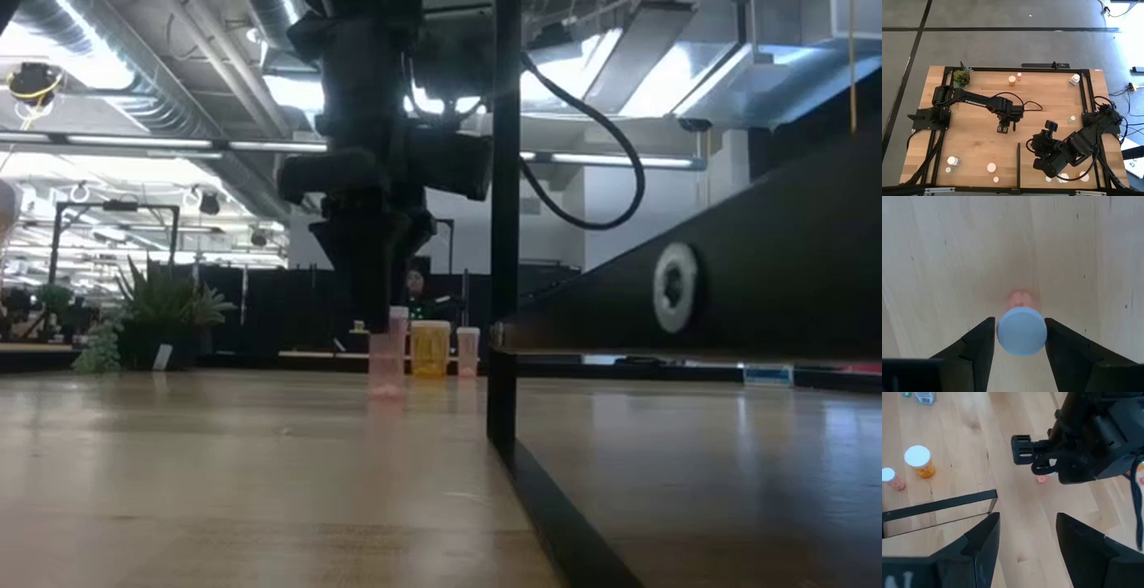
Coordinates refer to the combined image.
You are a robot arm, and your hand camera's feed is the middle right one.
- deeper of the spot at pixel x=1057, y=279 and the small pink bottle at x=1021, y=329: spot at pixel x=1057, y=279
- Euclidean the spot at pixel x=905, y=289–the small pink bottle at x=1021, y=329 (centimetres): 11.9
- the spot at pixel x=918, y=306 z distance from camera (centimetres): 15.5
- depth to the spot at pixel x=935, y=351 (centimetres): 16.4
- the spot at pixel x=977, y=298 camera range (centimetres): 15.2
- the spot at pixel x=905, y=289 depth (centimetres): 15.2
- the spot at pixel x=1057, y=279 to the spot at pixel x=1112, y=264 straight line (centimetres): 4.3
